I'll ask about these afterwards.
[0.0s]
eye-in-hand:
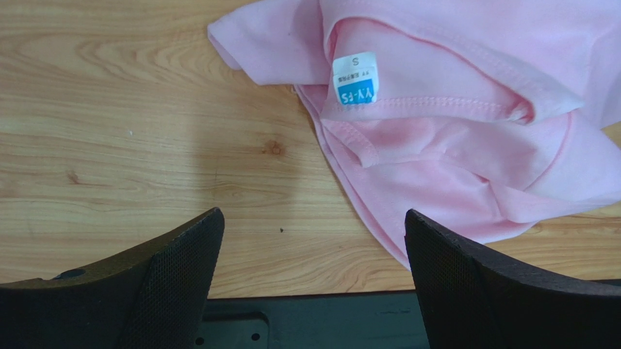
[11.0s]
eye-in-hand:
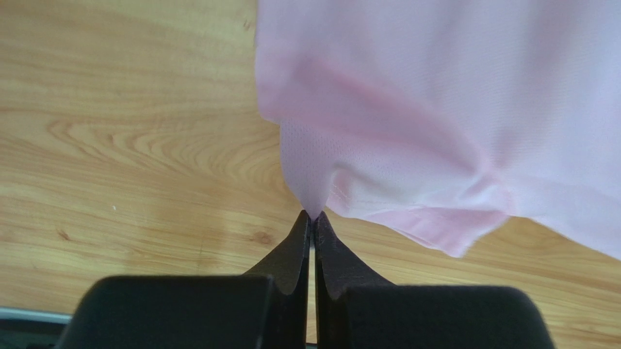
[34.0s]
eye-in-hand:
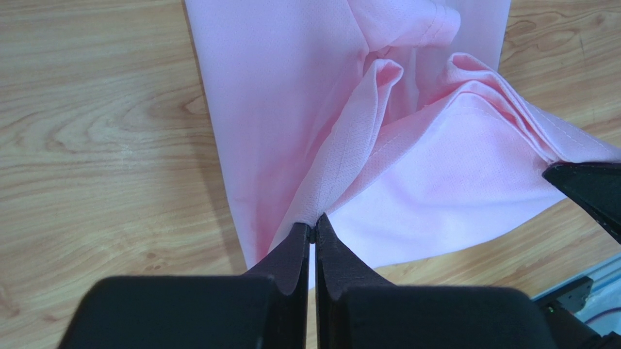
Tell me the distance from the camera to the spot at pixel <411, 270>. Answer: around 33.3 cm
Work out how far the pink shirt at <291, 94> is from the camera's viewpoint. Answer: around 20.7 cm
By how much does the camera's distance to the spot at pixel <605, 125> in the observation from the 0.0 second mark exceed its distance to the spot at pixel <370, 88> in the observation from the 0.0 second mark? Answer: around 11.3 cm
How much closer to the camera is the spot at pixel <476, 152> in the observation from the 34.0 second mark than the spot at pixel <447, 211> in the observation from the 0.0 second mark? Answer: 8.1 cm
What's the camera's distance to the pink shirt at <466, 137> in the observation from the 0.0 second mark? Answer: around 24.4 cm
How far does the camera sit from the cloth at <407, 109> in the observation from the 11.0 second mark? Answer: around 16.4 cm
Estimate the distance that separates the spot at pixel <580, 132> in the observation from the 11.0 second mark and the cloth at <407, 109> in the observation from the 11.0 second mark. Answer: around 10.0 cm
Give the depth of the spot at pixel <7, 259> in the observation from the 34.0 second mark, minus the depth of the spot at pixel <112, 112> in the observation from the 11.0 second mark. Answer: 2.9 cm
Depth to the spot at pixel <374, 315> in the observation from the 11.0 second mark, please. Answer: around 3.1 cm
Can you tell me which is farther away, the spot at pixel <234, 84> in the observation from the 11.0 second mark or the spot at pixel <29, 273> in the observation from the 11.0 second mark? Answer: the spot at pixel <29, 273> in the observation from the 11.0 second mark
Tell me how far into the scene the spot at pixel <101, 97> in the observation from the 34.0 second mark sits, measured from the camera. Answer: around 17.5 cm
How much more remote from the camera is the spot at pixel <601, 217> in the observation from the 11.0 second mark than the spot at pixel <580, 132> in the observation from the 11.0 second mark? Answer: around 2.8 cm
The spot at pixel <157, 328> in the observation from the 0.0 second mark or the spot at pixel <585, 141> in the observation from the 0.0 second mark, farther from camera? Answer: the spot at pixel <585, 141> in the observation from the 0.0 second mark
